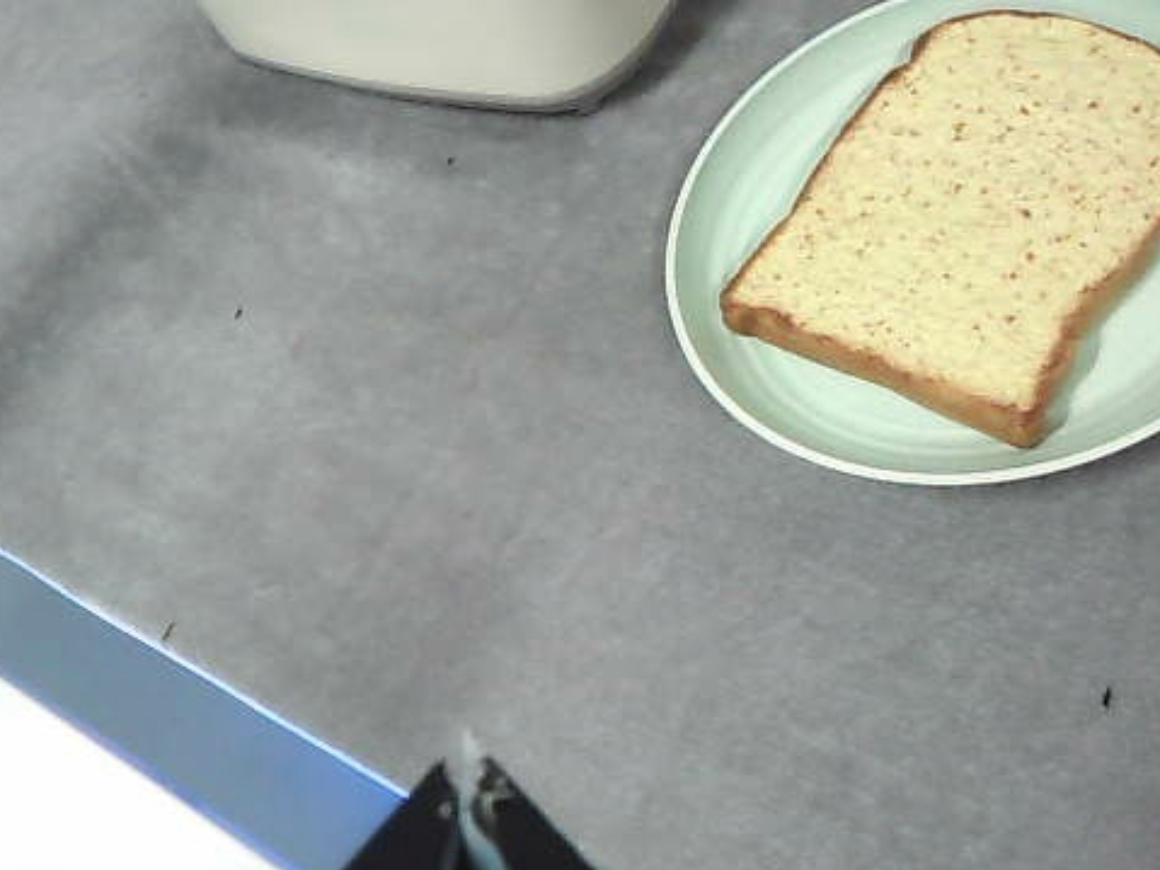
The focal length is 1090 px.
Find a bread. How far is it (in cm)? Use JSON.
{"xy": [1006, 180], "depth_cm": 36.4}
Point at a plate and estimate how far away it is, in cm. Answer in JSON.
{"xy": [1151, 364], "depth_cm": 34.5}
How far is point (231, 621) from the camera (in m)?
0.455
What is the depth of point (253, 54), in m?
0.538
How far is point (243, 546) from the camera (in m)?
0.466
